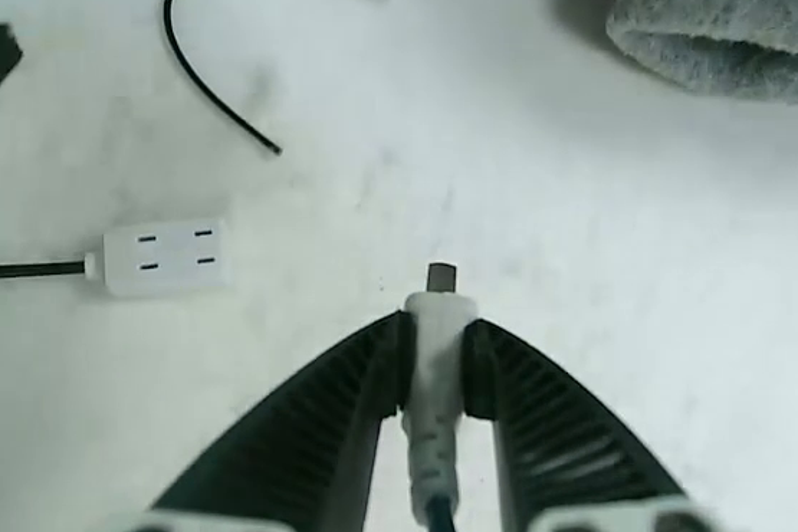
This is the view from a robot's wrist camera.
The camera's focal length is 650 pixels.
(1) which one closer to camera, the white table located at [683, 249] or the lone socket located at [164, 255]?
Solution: Should be the lone socket.
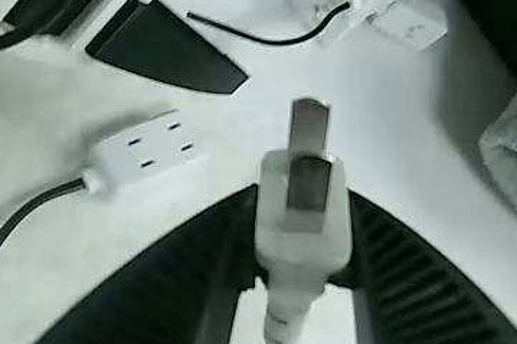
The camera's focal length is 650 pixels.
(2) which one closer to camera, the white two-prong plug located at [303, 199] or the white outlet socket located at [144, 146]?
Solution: Should be the white two-prong plug.
